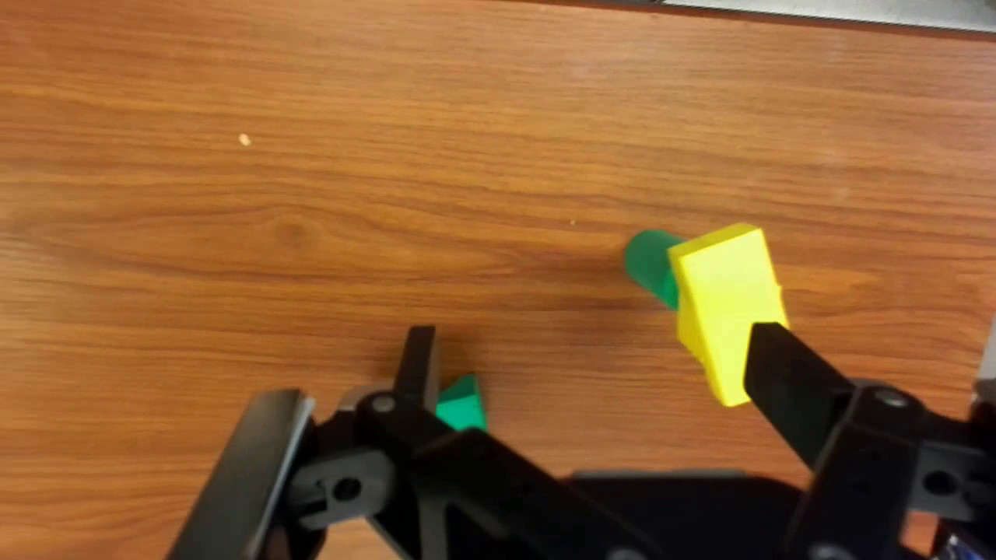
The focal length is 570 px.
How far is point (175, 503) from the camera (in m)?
0.328
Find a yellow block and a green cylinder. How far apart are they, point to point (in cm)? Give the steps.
Yellow block: at (720, 263), depth ~ 20.0 cm
Green cylinder: at (648, 263), depth ~ 26.4 cm
Difference across the image ~ 0.9 cm
Depth difference = 26.4 - 20.0 = 6.4 cm
Distance = sqrt(difference across the image**2 + depth difference**2) = sqrt(0.9**2 + 6.4**2) = 6.5 cm
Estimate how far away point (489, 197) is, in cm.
29.4
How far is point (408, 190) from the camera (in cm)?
29.1
